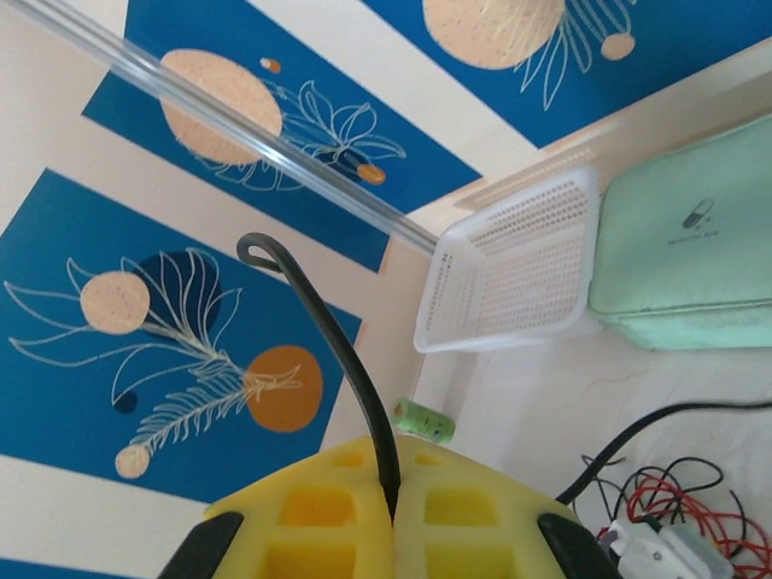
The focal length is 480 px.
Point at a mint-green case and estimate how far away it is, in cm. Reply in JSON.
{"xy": [682, 280], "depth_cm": 49.7}
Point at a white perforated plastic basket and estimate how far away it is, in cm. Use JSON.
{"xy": [510, 272], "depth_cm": 86.6}
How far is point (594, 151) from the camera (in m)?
0.72
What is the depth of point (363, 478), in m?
0.07
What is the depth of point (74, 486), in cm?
70.4
